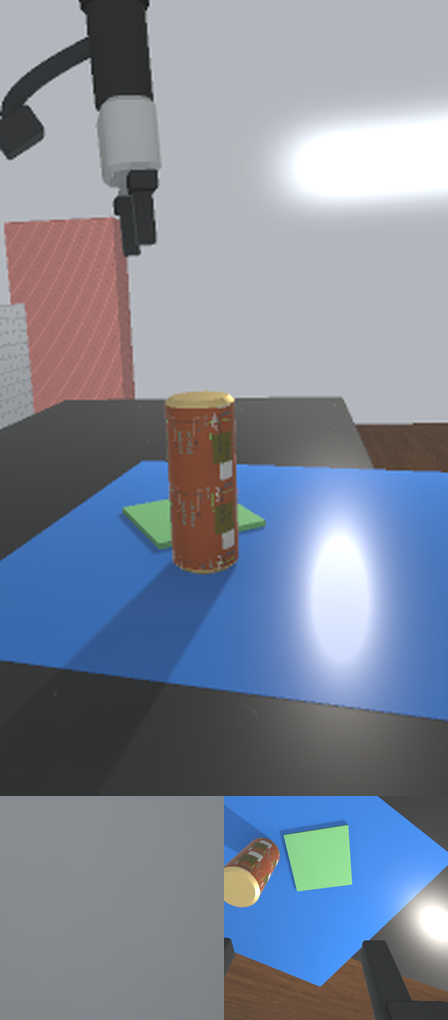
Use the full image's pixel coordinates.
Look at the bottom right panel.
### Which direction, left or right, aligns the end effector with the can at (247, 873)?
left

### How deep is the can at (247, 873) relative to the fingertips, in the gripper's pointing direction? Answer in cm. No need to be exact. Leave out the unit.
12

